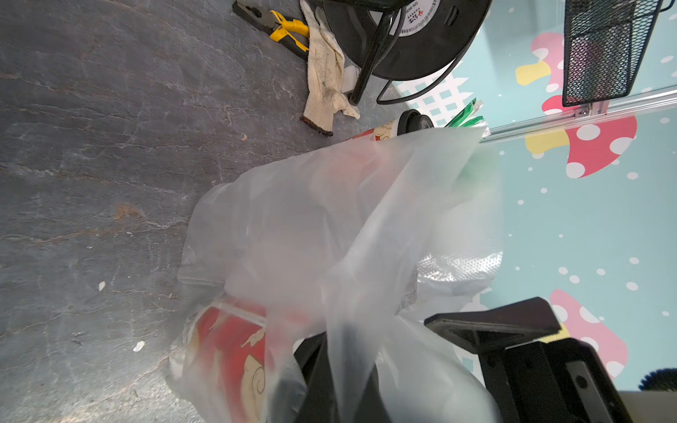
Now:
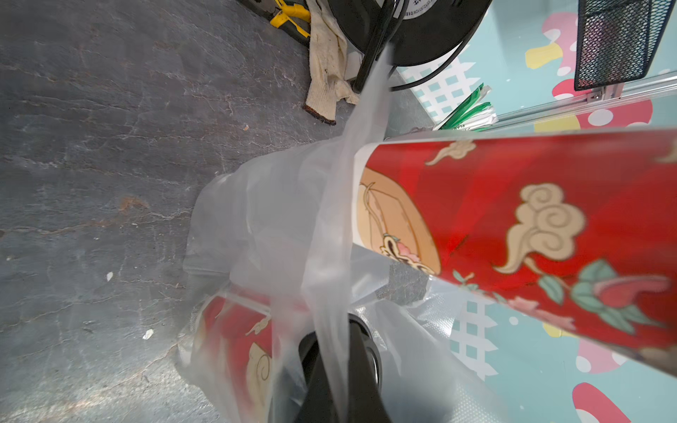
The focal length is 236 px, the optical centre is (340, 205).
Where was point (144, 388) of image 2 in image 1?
[132, 403]
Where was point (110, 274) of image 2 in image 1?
[102, 284]
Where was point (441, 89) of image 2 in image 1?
[435, 103]
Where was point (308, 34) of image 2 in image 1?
[306, 48]
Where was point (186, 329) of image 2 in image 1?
[178, 340]
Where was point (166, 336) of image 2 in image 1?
[157, 348]
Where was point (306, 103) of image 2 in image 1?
[304, 114]
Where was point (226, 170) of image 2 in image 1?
[224, 180]
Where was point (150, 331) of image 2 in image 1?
[141, 343]
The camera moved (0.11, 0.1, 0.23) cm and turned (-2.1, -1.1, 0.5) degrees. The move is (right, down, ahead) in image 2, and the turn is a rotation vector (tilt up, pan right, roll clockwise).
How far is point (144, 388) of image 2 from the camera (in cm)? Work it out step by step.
Same point in image 1: (132, 403)
Lens distortion: small, but non-square pixels can throw off triangulation
Depth by eye ~ 20.9 cm
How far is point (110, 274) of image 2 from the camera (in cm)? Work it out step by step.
Same point in image 1: (102, 284)
Lens distortion: small
Corrected for the turn = (102, 284) rotated by (2.1, 1.1, -0.5) degrees = (114, 275)
Disparity in x = 114 - 110 = 4 px, too small to triangulate
Depth by eye ~ 19.7 cm
